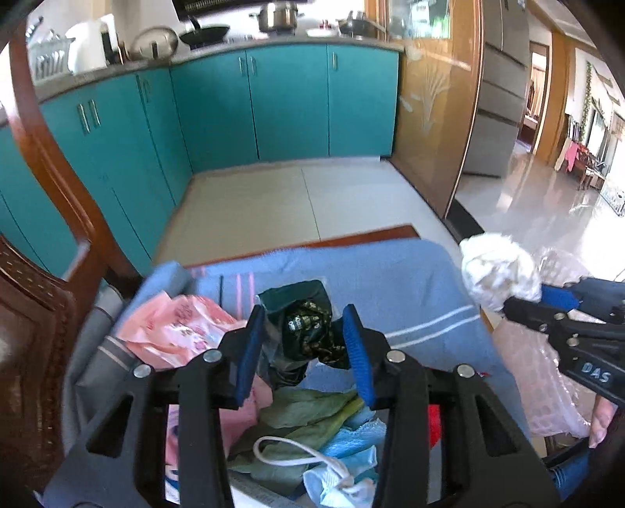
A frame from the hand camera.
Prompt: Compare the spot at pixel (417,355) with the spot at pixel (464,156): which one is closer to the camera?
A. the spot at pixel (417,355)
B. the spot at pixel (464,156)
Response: A

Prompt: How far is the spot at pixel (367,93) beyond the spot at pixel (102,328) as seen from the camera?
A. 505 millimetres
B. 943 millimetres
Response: B

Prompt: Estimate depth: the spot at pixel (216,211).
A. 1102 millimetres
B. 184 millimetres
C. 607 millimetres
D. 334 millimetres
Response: A

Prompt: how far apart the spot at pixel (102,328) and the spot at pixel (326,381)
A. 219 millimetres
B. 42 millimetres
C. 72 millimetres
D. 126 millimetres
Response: A

